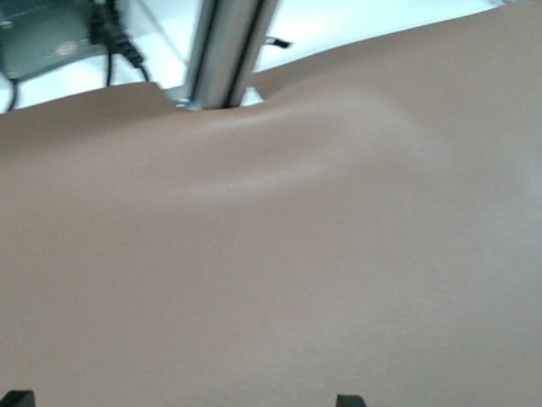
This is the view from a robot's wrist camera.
Depth estimate for the spot at <404, 406>, please.
Answer: Roughly 12.8 inches
How distant is the spot at <336, 71> from the spot at <80, 221>?
Answer: Roughly 11.8 inches
Depth reading at the spot at <80, 221>?
Answer: Roughly 12.9 inches
Find the depth of the spot at <20, 248>.
Answer: Roughly 11.9 inches
Using depth, how far is the spot at <194, 112> from the spot at <404, 406>?
Answer: Roughly 10.5 inches
